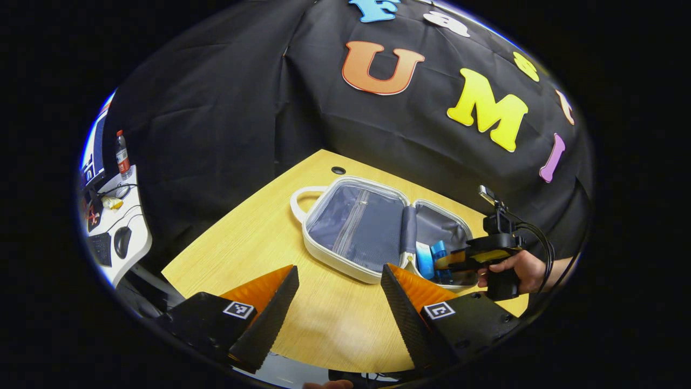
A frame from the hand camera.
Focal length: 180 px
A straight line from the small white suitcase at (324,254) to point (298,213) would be 11.2 cm long.
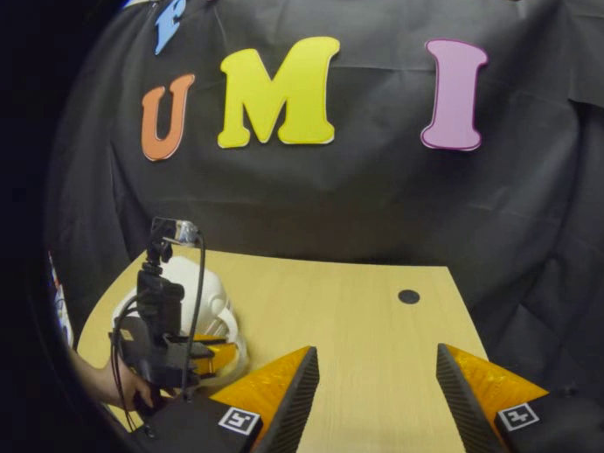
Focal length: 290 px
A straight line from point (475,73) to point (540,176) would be 37.6 cm long.
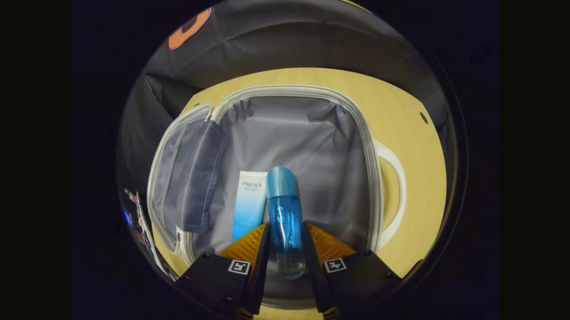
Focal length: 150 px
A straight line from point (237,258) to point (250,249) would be 1.5 cm long.
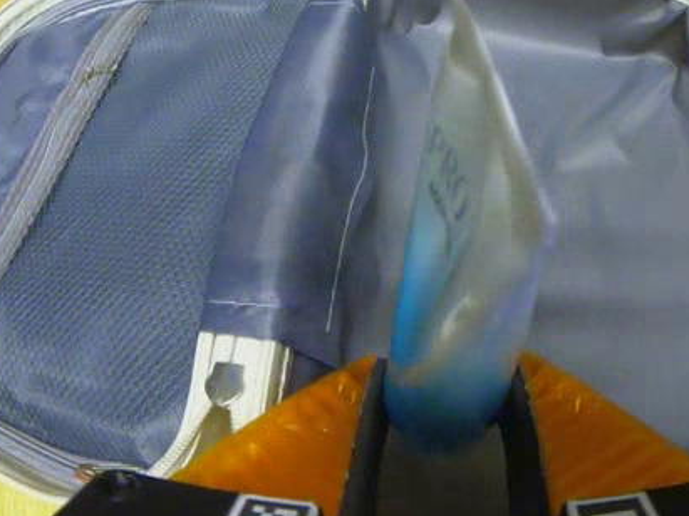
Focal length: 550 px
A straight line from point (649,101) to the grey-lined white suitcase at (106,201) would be 26.3 cm long.
